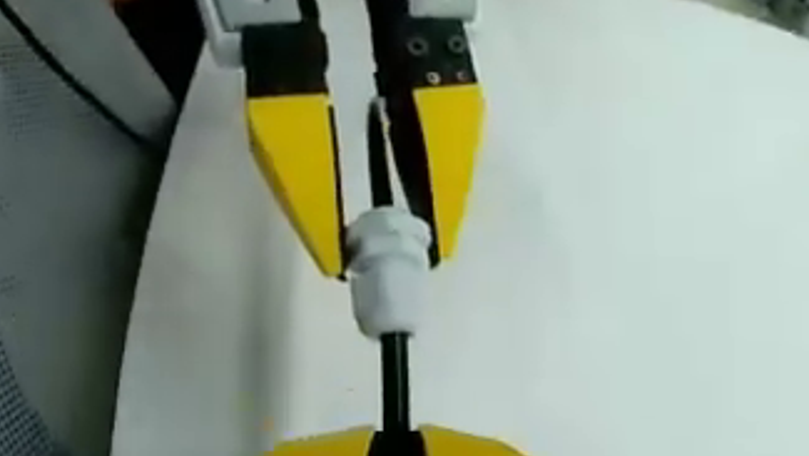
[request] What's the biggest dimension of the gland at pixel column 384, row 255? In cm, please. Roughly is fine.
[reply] About 3 cm.
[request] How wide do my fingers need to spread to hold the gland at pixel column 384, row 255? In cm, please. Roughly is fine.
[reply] 2 cm or so.
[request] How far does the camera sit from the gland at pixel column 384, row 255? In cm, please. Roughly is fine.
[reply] 13 cm from the camera.
